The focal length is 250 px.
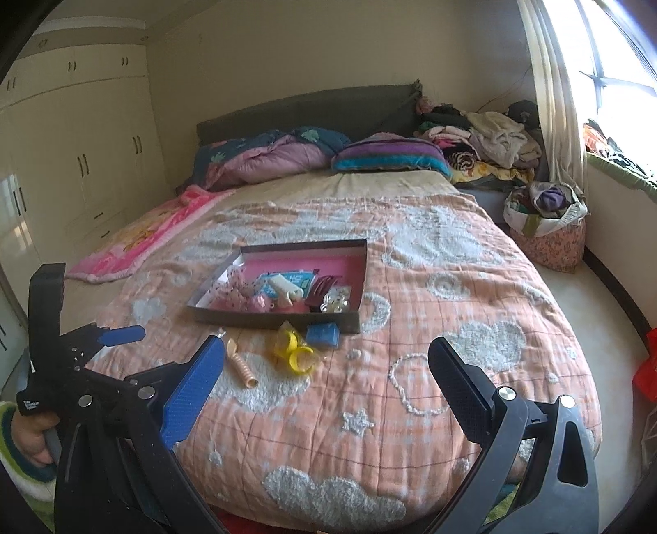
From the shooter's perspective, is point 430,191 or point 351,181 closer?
point 430,191

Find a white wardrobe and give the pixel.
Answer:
(82, 164)

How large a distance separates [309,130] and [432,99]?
129.8 cm

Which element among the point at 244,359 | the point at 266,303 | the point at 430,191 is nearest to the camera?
the point at 244,359

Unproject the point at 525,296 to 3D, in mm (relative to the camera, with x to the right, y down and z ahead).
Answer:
(337, 46, 328)

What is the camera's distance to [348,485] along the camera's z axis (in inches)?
7.17

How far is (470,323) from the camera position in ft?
1.045

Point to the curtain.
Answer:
(554, 102)

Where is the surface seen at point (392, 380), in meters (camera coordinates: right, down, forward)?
(0.078, 0.133, 0.274)

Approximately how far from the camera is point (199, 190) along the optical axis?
4.465 ft

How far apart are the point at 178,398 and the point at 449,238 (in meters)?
0.586

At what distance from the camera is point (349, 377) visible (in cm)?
28.8

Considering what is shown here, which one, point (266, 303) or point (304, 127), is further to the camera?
point (304, 127)

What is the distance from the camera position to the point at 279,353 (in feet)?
1.052

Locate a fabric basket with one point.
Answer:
(545, 229)

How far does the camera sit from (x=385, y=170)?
1.247 metres

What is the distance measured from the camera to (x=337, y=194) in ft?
3.156

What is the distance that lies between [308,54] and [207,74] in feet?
3.627

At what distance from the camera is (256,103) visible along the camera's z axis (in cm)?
202.5

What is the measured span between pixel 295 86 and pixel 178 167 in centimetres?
164.9
